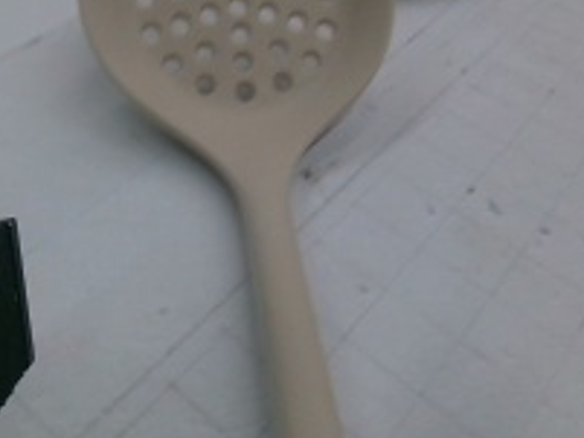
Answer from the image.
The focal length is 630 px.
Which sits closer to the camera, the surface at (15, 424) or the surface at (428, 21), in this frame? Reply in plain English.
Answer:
The surface at (15, 424), by the look of it.
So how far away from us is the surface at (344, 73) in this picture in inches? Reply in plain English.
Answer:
Its depth is about 8.3 inches.
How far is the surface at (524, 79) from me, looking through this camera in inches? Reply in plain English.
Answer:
Roughly 9.8 inches from the viewpoint.
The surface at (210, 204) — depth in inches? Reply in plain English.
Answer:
7.5 inches, roughly.
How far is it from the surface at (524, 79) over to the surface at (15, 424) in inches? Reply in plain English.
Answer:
8.4 inches or so.
